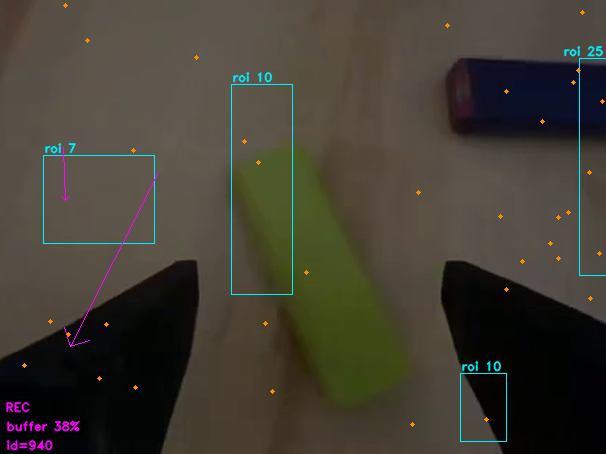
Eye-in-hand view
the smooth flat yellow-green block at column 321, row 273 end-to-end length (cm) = 7.7
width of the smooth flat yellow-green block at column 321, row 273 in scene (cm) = 2.6
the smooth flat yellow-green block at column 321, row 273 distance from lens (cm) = 13.1
